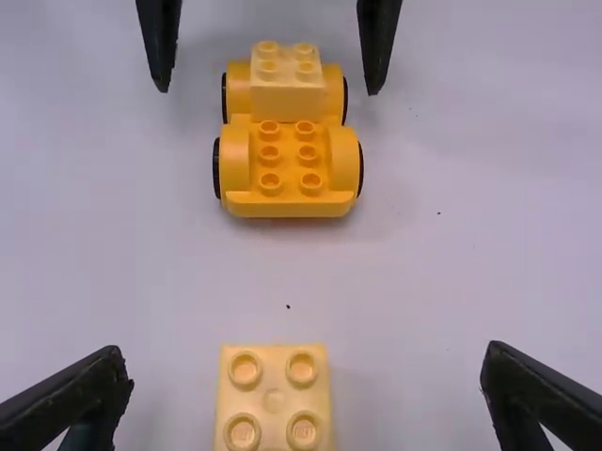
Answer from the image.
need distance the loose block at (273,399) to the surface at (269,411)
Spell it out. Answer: three millimetres
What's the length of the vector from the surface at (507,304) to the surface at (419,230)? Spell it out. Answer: forty-six millimetres
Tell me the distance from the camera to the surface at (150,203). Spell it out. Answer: one hundred sixty-four millimetres
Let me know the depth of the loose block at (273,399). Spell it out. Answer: one hundred one millimetres
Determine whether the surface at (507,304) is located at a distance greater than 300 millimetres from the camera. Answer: no
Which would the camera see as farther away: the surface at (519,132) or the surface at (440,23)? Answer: the surface at (440,23)
